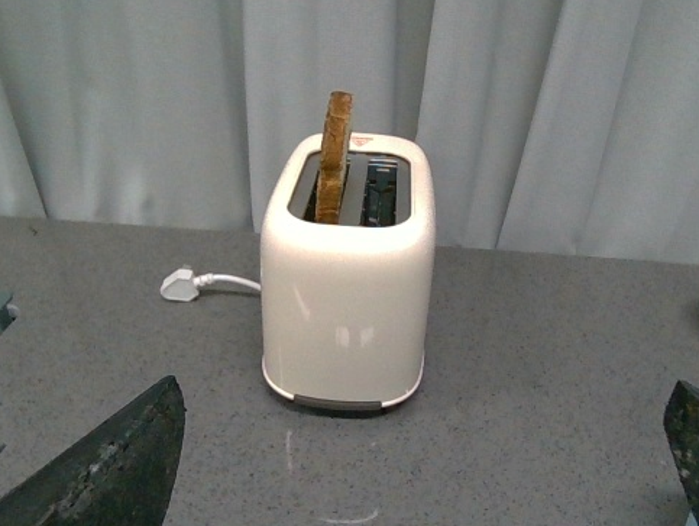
Query: How far away from the viewer does the surface at 530,473 sit (inches)?
Result: 16.5 inches
Query: please estimate depth for the toaster seen at 345,281
Measure in inches.
Result: 15.5 inches
Query: Which of the surface at 494,34 and the surface at 89,238 is at the front, depth-wise?
Result: the surface at 494,34
